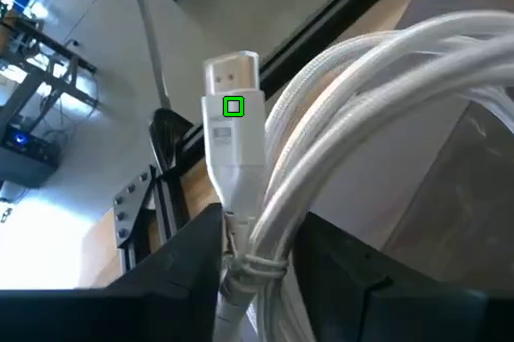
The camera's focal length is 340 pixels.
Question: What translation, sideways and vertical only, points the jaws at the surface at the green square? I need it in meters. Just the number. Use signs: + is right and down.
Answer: -0.008, -0.039

